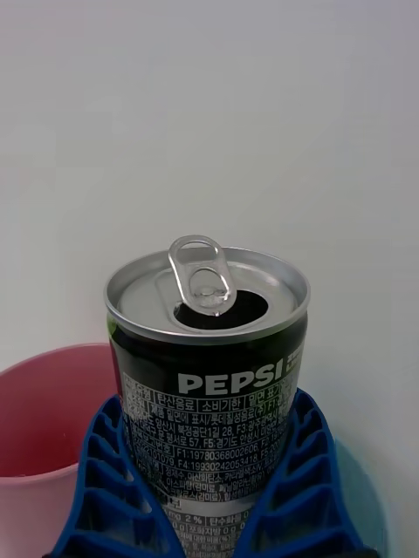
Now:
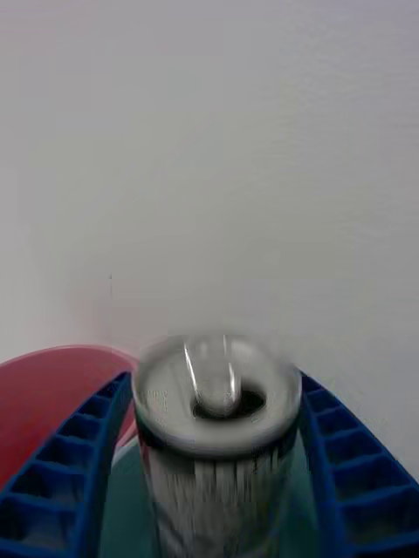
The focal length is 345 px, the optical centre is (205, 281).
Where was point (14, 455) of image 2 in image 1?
[36, 445]
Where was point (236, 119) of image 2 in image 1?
[244, 142]
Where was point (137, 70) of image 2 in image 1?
[160, 100]
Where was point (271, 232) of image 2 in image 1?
[274, 239]
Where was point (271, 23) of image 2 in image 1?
[274, 65]
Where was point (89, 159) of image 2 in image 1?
[115, 175]
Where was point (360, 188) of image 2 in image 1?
[351, 201]
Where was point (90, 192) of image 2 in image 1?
[115, 204]
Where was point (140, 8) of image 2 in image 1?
[164, 51]
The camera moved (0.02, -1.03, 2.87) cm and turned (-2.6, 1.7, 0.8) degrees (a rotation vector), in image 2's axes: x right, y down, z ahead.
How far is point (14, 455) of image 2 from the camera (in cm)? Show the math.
In image 1: (36, 445)
Lens distortion: small
With the camera's turn undone = (36, 445) rotated by (2.6, -1.7, -0.8) degrees = (29, 431)
Parallax in y = 431 - 455 = -24 px
Pixels from centre = 431 - 281 = 150 px
Depth = (focal length × move down - pixels from centre × move ahead) / parallax = (345 × (-1.03) - 150 × 2.87) / (-24) = (-355.35 - 430.5) / (-24) = -785.85 / (-24) = 32.7 cm
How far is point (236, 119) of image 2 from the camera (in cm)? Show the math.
In image 1: (244, 142)
Lens distortion: small
With the camera's turn undone = (244, 142) rotated by (2.6, -1.7, -0.8) degrees = (232, 123)
Parallax in x = 232 - 236 = -4 px, too small to triangulate
Depth ≈ 19.0 cm
